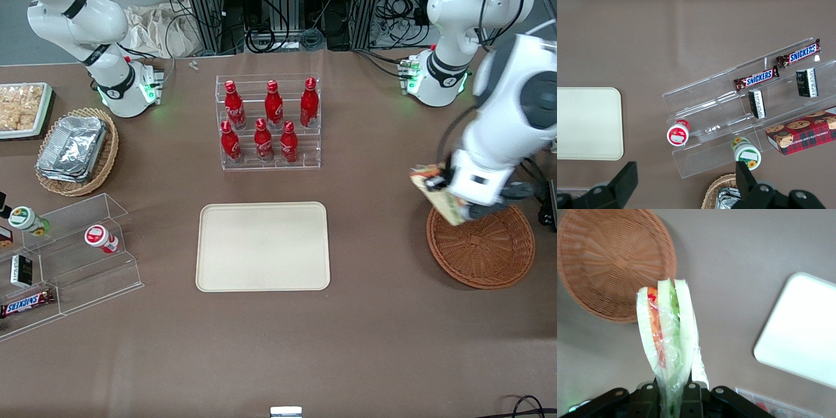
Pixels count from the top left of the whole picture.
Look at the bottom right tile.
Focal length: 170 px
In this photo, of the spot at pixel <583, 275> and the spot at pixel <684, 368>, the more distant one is the spot at pixel <583, 275>.
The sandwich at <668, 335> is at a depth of 141 millimetres.
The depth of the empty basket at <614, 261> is 433 millimetres.
